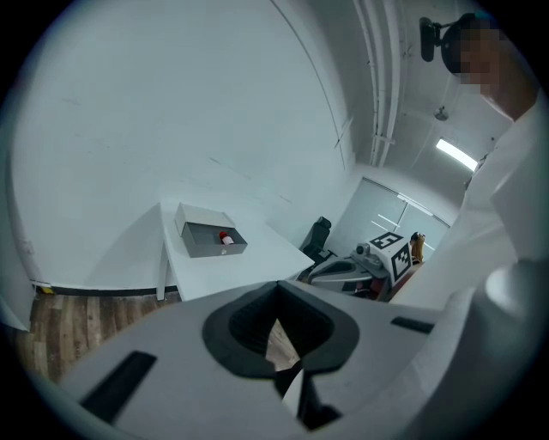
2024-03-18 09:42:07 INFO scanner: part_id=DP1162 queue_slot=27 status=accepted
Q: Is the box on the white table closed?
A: No, the box is open.
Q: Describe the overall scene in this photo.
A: A fisheye view shows a plain room with pale walls, where an open grey box holding a small red and white item sits on a white table. A person in white stands at the right, near another device bearing black-and-white square markers. A grey gripper body with a dark opening fills the foreground, and part of a wood-look floor shows at the lower left.
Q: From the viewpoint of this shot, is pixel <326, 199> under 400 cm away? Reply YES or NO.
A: YES
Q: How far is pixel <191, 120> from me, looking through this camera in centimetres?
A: About 39.4 cm
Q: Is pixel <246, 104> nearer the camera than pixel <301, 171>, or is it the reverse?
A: Pixel <246, 104>
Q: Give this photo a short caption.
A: Open grey box on a white table
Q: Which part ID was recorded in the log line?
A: The recorded part ID was DP1162.
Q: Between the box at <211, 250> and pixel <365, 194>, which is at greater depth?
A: Pixel <365, 194>
